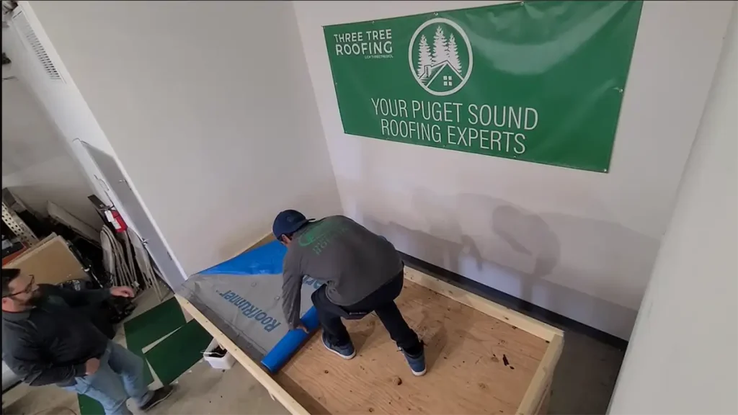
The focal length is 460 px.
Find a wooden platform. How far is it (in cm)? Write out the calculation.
Position in the image: (455, 359)
Edges: (221, 345), (558, 354)
Size in the image = √((558 - 221)² + (354 - 345)²) = 337 px
Real size ≈ 195.0 cm
Distance from the camera = focal length · real size / size in the image = 460 · 195.0 / 337 = 266.2 cm
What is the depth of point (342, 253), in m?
2.323
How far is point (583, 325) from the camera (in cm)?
317.6
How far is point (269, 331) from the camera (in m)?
3.036
